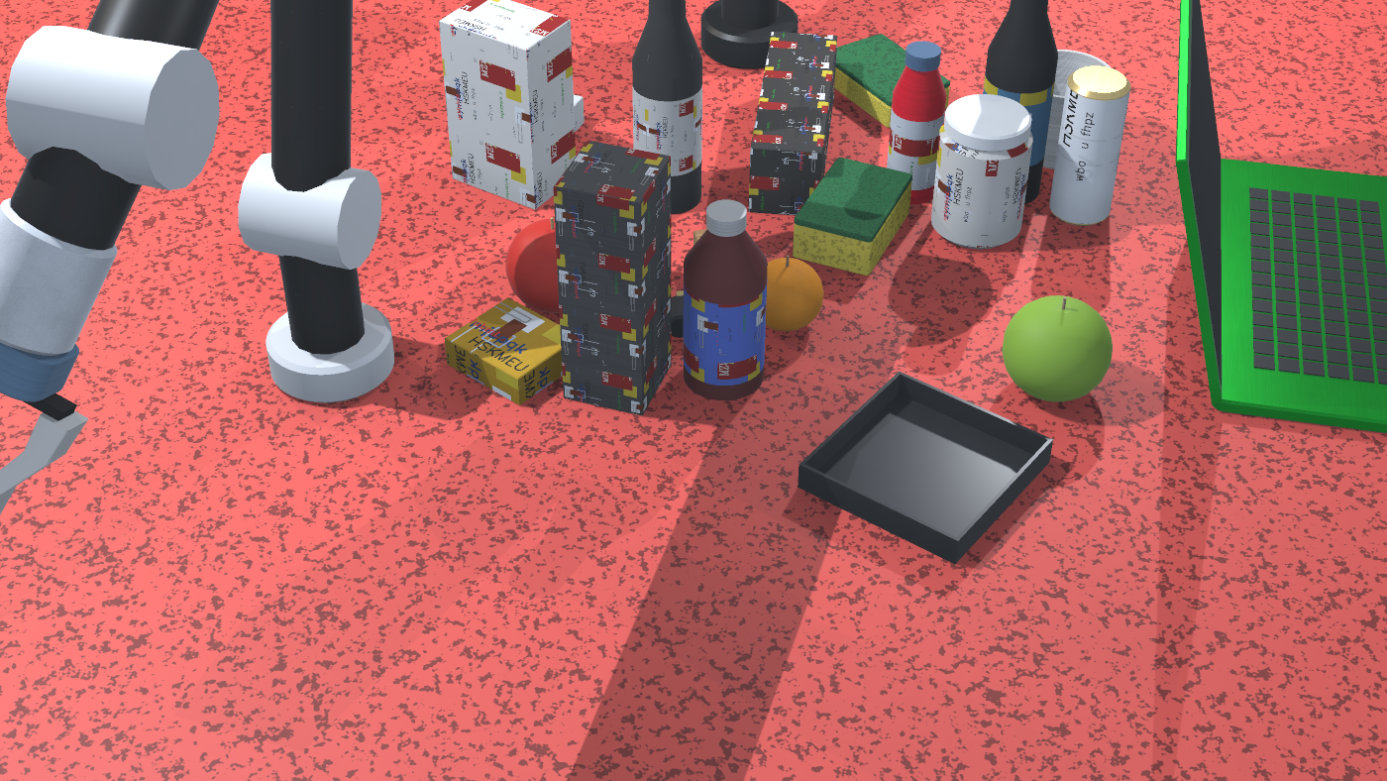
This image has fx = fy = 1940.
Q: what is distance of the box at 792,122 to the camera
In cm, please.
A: About 171 cm.
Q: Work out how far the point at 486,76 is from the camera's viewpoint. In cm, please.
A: 166 cm or so.
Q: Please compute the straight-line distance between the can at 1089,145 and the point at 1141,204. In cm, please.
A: I get 11 cm.
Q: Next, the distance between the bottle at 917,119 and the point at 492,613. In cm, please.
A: About 61 cm, straight-line.
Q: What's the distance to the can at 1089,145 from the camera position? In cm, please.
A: I'd say 165 cm.
